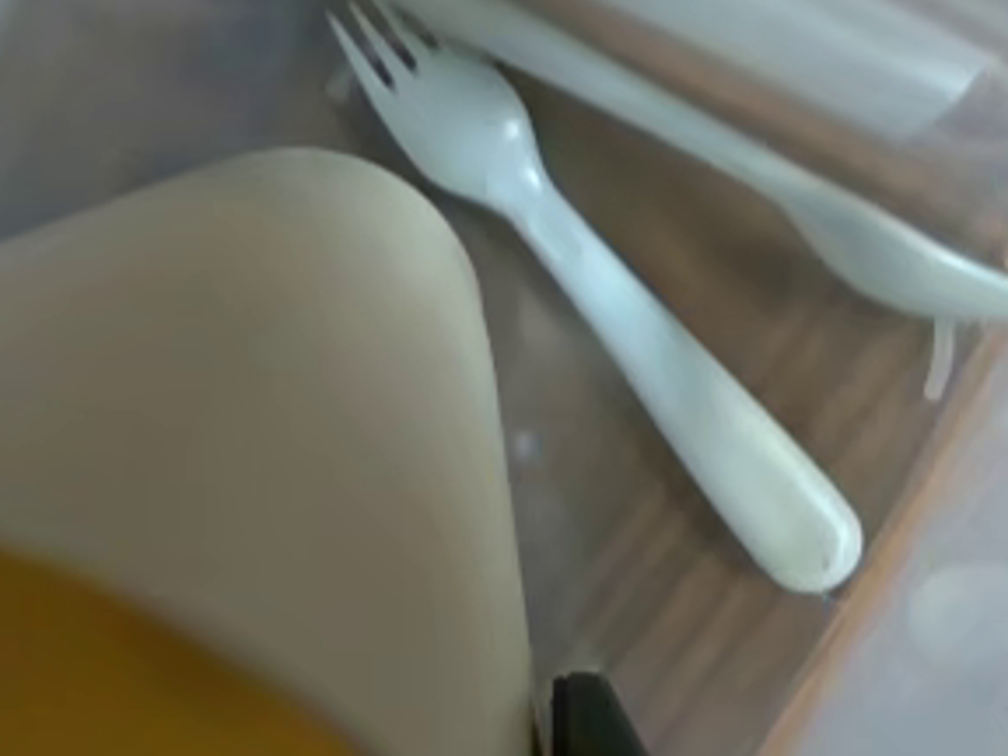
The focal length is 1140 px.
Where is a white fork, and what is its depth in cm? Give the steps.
Pixel: (453, 113)
Opposite edges: (377, 25), (846, 572)
Size in pixels = sqrt((846 - 377)^2 + (572 - 25)^2) = 721 px
True size: about 15.2 cm
Depth = focal length * true size / size in pixels = 1140 * 15.2 / 721 = 24.0 cm
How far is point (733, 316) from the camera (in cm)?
24.4
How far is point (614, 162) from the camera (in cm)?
24.4
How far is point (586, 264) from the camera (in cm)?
24.2
